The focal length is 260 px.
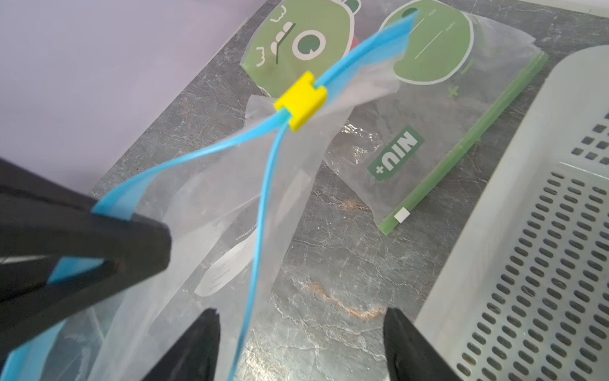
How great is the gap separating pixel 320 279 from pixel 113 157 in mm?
490

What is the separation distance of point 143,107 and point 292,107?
21.94 inches

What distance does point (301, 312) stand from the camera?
29.3 centimetres

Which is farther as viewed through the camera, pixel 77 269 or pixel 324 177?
pixel 324 177

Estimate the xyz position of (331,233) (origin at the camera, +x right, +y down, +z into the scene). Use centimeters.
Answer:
(3.3, 4.8, 31.5)

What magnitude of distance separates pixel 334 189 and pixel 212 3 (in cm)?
46.3

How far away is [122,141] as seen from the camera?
1.678 feet

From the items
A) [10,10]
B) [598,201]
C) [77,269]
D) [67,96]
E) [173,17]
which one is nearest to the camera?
[77,269]

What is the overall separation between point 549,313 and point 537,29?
1.061ft

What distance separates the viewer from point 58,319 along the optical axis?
7.6cm

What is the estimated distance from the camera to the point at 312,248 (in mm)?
315

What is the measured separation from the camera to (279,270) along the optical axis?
317 mm

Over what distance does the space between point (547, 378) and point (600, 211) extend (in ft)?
0.486

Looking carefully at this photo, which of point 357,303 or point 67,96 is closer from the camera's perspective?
point 357,303

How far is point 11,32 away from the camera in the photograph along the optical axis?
34.8 centimetres

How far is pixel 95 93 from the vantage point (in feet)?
1.467

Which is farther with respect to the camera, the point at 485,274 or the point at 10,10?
the point at 10,10

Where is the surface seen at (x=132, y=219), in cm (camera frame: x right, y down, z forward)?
(-6.1, 0.9, 8.9)

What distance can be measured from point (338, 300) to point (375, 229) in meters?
0.085

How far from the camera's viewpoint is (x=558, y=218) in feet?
0.822

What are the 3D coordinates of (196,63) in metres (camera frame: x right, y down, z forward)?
(-0.235, -0.259, 0.542)

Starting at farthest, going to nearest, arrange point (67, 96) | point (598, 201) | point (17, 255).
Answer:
1. point (67, 96)
2. point (598, 201)
3. point (17, 255)

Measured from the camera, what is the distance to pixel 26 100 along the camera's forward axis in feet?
1.290
